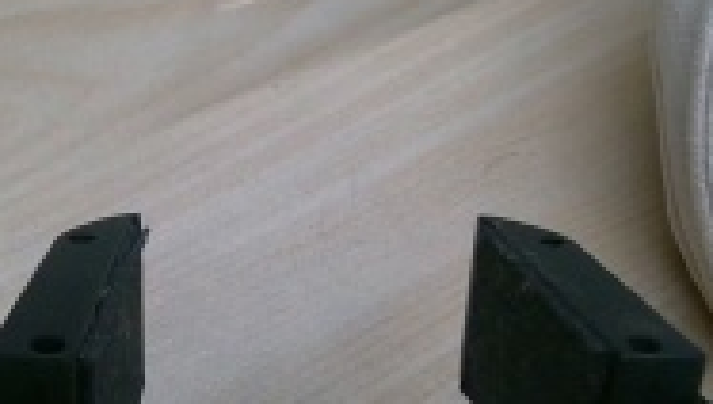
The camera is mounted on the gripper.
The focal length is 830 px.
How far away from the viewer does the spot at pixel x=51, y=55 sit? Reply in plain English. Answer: The spot at pixel x=51, y=55 lies at roughly 16.8 centimeters from the camera.
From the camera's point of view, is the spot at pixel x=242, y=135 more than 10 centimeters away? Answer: yep
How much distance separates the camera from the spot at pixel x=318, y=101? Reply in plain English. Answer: The camera sees the spot at pixel x=318, y=101 at a depth of 17.6 centimeters.
